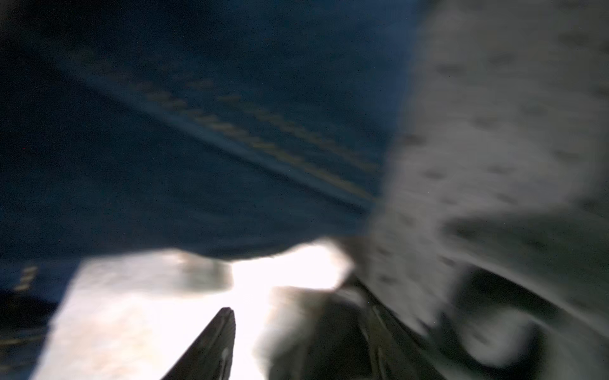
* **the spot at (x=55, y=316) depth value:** 9 cm.
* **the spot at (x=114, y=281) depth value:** 9 cm.
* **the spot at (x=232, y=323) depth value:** 9 cm.
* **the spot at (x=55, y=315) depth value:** 9 cm.
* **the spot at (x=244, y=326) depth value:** 13 cm.
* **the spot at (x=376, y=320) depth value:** 9 cm.
